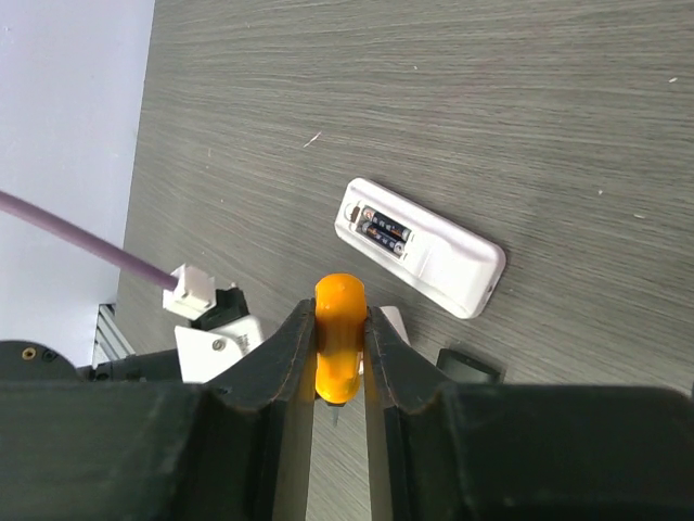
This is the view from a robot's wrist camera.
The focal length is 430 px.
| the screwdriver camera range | 124 mm |
